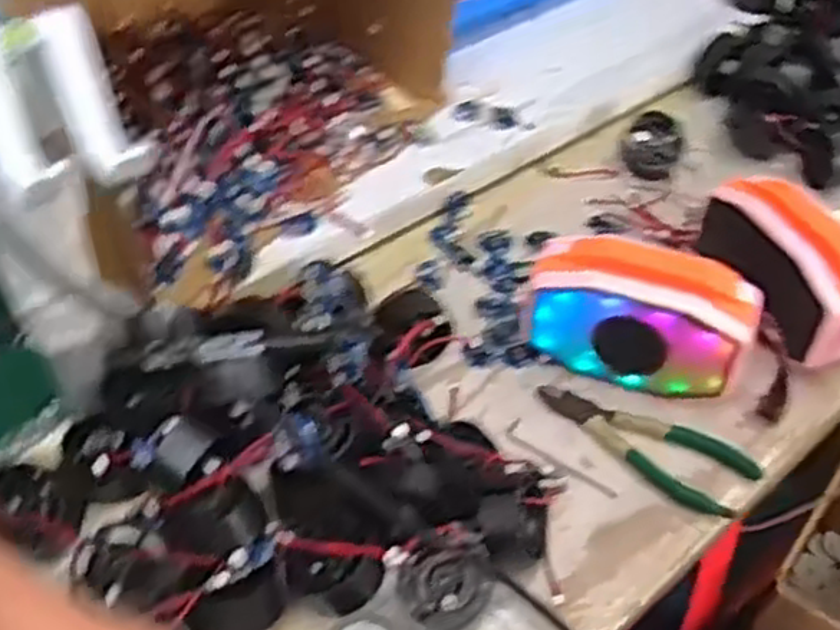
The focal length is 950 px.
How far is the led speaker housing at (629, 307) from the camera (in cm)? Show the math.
Opposite edges: (528, 278), (758, 335)
True size across the line of sight: about 16.0 cm
Size in pixels = sqrt((758 - 528)^2 + (335 - 278)^2) = 237 px
Depth = focal length * true size / size in pixels = 950 * 16.0 / 237 = 64.1 cm
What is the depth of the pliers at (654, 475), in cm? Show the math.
Opposite edges: (536, 390), (763, 478)
True size across the line of sight: about 16.0 cm
Size in pixels = sqrt((763 - 536)^2 + (478 - 390)^2) = 243 px
Depth = focal length * true size / size in pixels = 950 * 16.0 / 243 = 62.6 cm
